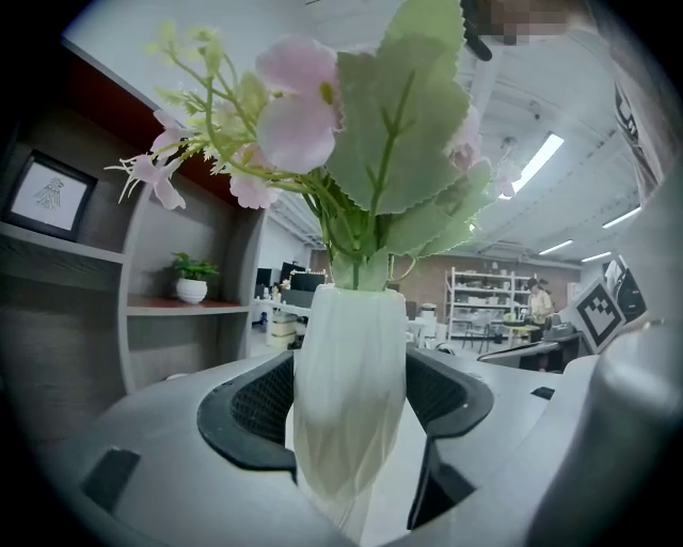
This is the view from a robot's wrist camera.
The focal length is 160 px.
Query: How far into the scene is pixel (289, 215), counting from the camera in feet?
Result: 12.3 feet
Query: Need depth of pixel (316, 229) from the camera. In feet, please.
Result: 14.3 feet
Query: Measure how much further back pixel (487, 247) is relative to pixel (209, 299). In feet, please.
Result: 11.5 feet
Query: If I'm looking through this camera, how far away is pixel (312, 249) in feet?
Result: 18.4 feet
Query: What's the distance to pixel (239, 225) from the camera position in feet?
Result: 1.3 feet
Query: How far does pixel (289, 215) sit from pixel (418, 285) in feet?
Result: 13.1 feet
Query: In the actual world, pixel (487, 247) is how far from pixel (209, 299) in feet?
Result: 19.0 feet
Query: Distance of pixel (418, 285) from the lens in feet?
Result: 14.5 feet
